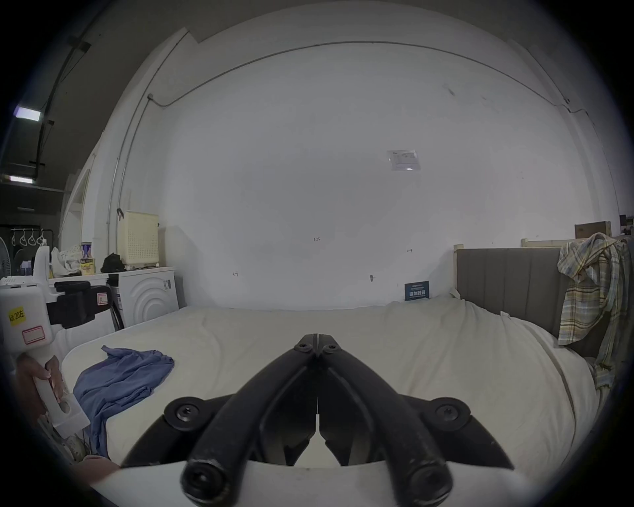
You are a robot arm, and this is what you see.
Along the camera's optical axis, how much farther is the point at (360, 112) than the point at (361, 318)? (Unit: centimeters) Just the number.
25.0
How far does the point at (438, 257) lie from the point of view of this shot? (Unit: centimeters) Just the number.
109.9
How far into the scene is the point at (164, 249), counting from the camera? (Unit: centimeters) Just the number.
149.4
The point at (360, 112) to the point at (193, 151), how far? (Unit: centimeters) Just the number.
159.9
Estimate how far from the lens the point at (431, 316) is. (Unit: centimeters) Just the number.
75.5
